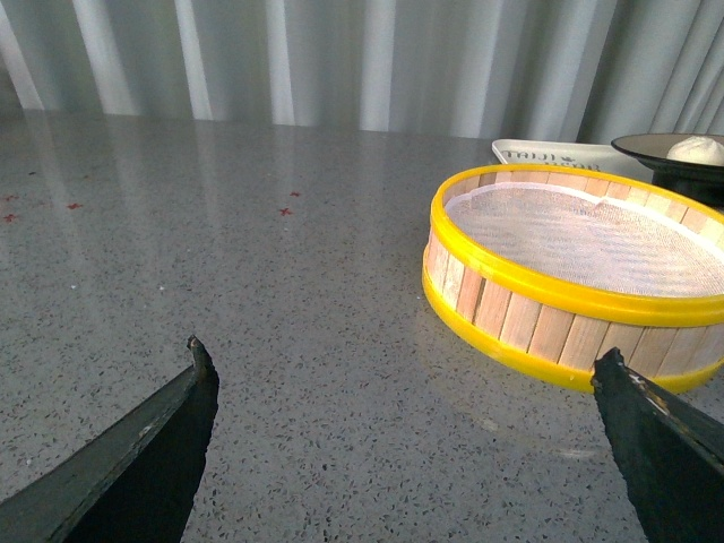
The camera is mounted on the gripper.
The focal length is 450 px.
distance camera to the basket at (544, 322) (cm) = 25.1
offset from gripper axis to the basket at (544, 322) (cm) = right 9.4, down 7.8
